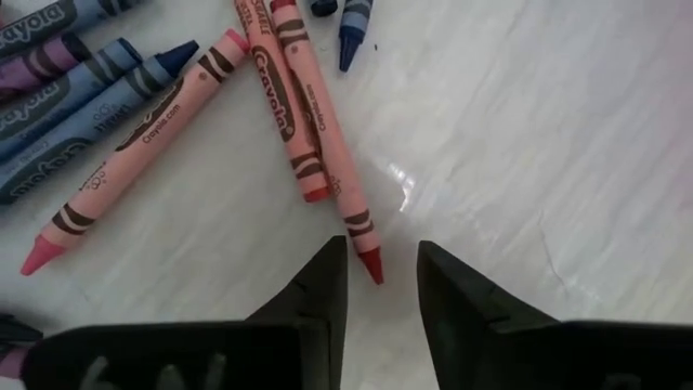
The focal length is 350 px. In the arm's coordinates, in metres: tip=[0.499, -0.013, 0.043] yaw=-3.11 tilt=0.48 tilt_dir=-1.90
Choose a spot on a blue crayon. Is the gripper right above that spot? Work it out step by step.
Blue crayon: at (44, 108)
Where the gripper would land: (381, 255)
Error right in the picture ≈ -0.096 m
Error up in the picture ≈ 0.041 m
Picture right, in the arm's axes = (cos(yaw), sin(yaw)) = (cos(-3.11), sin(-3.11)) = (-1.000, -0.032)
Picture up, in the arm's axes = (-sin(yaw), cos(yaw)) = (0.032, -1.000)
Move = error right * picture right + error up * picture up = -0.096 * (-1.000, -0.032) + 0.041 * (0.032, -1.000) = (0.097, -0.038) m
Goal = tip + move = (0.499, -0.013) + (0.097, -0.038) = (0.596, -0.051) m
Distance to move = sqrt(0.097^2 + (-0.038)^2) = 0.104 m
Lined up (within 0.02 m)? 0.104 >= 0.02, so no
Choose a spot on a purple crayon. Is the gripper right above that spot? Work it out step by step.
Purple crayon: at (39, 66)
Where the gripper would land: (381, 255)
Error right in the picture ≈ -0.097 m
Error up in the picture ≈ 0.053 m
Picture right, in the arm's axes = (cos(yaw), sin(yaw)) = (cos(-3.11), sin(-3.11)) = (-1.000, -0.032)
Picture up, in the arm's axes = (-sin(yaw), cos(yaw)) = (0.032, -1.000)
Move = error right * picture right + error up * picture up = -0.097 * (-1.000, -0.032) + 0.053 * (0.032, -1.000) = (0.099, -0.050) m
Goal = tip + move = (0.499, -0.013) + (0.099, -0.050) = (0.598, -0.063) m
Distance to move = sqrt(0.099^2 + (-0.050)^2) = 0.111 m
Lined up (within 0.02 m)? 0.111 >= 0.02, so no
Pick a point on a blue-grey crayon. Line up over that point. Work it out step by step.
Blue-grey crayon: at (94, 120)
Where the gripper would land: (381, 255)
Error right in the picture ≈ -0.084 m
Error up in the picture ≈ 0.039 m
Picture right, in the arm's axes = (cos(yaw), sin(yaw)) = (cos(-3.11), sin(-3.11)) = (-1.000, -0.032)
Picture up, in the arm's axes = (-sin(yaw), cos(yaw)) = (0.032, -1.000)
Move = error right * picture right + error up * picture up = -0.084 * (-1.000, -0.032) + 0.039 * (0.032, -1.000) = (0.085, -0.036) m
Goal = tip + move = (0.499, -0.013) + (0.085, -0.036) = (0.584, -0.049) m
Distance to move = sqrt(0.085^2 + (-0.036)^2) = 0.092 m
Lined up before the move (within 0.02 m)? 0.092 >= 0.02, so no
